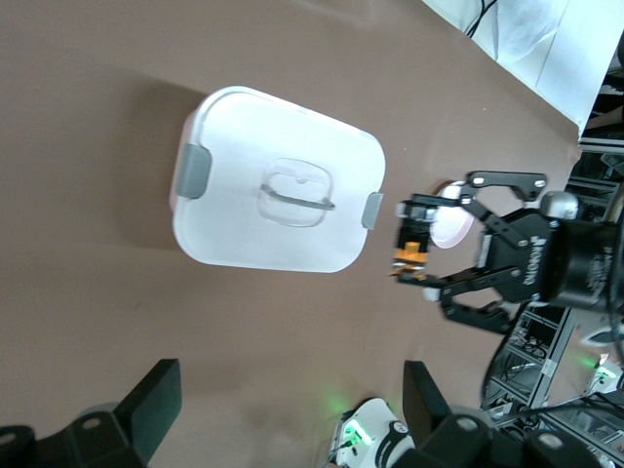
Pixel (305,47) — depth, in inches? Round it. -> 26 inches
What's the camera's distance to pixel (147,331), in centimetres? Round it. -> 65 centimetres
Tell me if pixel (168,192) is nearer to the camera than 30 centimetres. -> nope
